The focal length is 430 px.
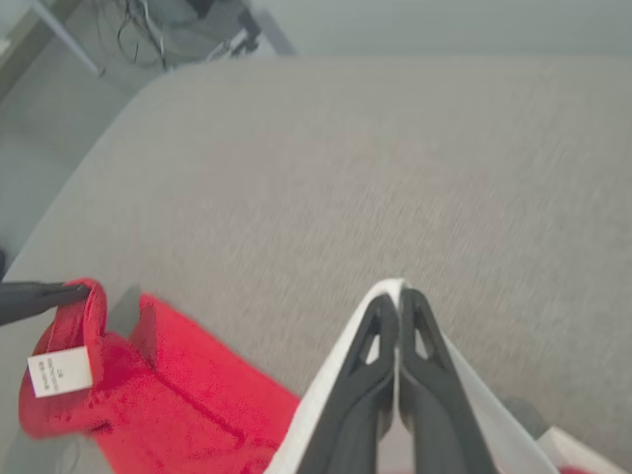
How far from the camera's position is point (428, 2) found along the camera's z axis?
533 millimetres

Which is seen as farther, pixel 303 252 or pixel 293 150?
pixel 293 150

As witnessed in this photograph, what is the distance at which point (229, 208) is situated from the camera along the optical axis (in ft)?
1.36

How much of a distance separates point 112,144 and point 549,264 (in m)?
0.56

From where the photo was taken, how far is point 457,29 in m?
0.54

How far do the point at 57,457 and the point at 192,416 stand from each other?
0.450 ft

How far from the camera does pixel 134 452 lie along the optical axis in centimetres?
32.1

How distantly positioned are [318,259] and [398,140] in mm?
123

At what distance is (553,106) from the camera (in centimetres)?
30.3

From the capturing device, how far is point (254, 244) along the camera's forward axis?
0.37m

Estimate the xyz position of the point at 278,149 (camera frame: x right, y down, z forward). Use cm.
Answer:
(-3.5, -8.4, 43.1)

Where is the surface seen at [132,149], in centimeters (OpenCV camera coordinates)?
(-22.3, -10.9, 57.8)

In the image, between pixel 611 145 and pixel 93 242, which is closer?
pixel 611 145

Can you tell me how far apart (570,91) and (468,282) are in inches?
6.83

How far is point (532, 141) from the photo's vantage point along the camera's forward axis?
295 millimetres

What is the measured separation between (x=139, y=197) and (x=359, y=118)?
259 millimetres

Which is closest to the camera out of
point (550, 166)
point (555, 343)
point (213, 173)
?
point (555, 343)

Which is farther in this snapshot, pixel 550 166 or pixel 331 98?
pixel 331 98

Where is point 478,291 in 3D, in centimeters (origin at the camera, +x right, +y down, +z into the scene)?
(9.8, 3.4, 25.3)

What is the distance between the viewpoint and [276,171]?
0.41m

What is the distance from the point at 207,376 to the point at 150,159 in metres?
0.31

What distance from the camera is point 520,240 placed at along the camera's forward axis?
10.13 inches

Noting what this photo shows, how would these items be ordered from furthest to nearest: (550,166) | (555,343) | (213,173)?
(213,173), (550,166), (555,343)
